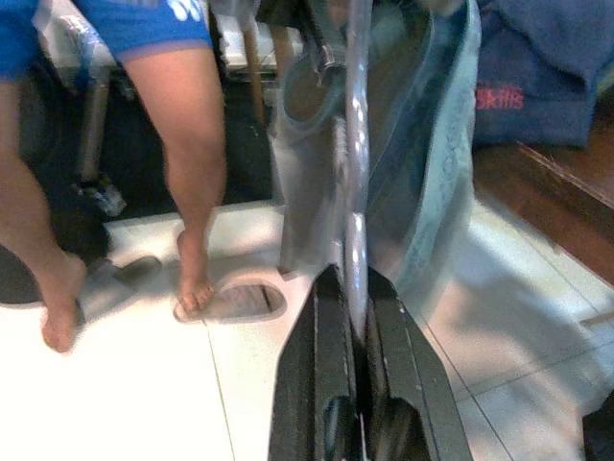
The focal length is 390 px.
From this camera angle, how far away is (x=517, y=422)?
0.845 m

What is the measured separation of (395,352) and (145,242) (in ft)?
3.695

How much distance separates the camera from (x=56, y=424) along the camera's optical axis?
75.5 centimetres

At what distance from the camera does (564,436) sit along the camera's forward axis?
831mm

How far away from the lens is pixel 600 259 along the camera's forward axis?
0.361 m

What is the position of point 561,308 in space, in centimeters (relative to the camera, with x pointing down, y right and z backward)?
(23.3, 71.6, -108.6)

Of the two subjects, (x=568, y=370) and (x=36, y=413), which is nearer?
(x=36, y=413)

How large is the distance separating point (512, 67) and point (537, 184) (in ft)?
0.378

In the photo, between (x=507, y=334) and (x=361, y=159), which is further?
(x=507, y=334)

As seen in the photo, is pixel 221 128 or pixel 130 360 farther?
pixel 130 360

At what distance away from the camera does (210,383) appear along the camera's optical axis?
2.736 feet

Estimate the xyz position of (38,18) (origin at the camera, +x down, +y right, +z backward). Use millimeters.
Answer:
(-296, -384, -556)

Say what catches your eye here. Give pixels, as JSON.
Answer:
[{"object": "hanger", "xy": [355, 191]}]

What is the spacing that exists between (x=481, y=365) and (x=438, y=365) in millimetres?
997

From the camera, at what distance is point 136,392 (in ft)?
2.650

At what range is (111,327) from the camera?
0.902 metres

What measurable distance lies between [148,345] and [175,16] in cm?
67.8

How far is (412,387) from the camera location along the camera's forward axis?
67mm
